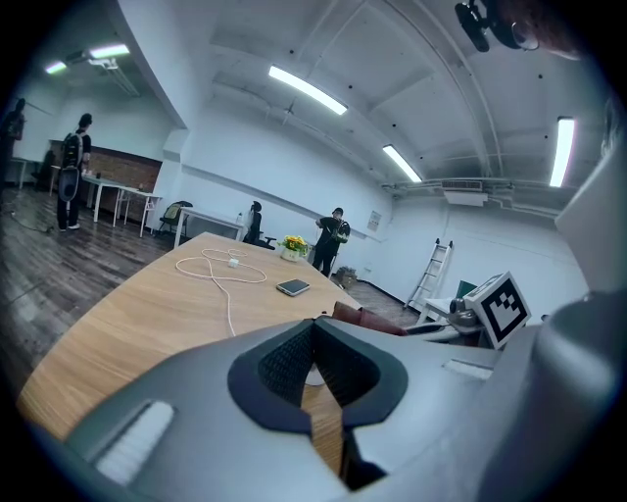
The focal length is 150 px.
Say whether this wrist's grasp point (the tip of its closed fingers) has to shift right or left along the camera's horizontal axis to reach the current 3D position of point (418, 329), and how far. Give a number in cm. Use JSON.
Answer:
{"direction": "right", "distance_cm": 15.5}

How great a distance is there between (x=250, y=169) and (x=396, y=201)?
4352 mm

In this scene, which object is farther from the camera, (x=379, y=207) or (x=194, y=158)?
(x=379, y=207)

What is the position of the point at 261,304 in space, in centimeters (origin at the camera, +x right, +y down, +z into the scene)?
(-14.2, 15.6, 38.5)

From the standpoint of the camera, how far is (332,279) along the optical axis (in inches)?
144.45

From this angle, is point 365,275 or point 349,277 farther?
point 365,275

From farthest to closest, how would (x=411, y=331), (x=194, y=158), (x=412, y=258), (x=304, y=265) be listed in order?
(x=412, y=258) → (x=194, y=158) → (x=304, y=265) → (x=411, y=331)

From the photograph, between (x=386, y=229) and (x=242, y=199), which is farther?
(x=386, y=229)

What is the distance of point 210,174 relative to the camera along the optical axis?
2.419 m

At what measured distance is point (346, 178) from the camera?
351.4cm

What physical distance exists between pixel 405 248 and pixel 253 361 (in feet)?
14.849

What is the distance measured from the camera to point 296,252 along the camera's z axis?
3.279 ft

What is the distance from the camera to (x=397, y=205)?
4.306 m

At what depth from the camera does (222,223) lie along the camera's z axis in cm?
195.4

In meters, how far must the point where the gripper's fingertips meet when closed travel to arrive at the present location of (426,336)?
0.145

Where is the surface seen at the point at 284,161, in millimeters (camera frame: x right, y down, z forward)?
(-589, -1856, 2863)

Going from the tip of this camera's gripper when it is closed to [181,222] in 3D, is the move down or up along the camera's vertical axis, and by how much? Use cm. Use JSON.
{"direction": "up", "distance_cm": 44.0}

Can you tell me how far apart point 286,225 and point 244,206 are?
997 mm

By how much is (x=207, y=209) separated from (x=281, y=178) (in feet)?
5.469

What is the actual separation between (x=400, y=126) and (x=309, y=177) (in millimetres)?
2146

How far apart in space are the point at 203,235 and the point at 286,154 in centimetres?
280.6

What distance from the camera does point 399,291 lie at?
3.529m

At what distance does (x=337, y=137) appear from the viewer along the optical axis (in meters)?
2.797

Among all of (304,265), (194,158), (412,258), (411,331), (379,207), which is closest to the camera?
(411,331)

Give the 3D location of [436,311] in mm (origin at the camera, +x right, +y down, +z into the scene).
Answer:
(1120, 570, 1045)

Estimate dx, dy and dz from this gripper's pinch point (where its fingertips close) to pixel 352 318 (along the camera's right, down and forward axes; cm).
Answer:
(4.7, 4.3, 8.0)

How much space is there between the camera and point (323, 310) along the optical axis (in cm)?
47.7
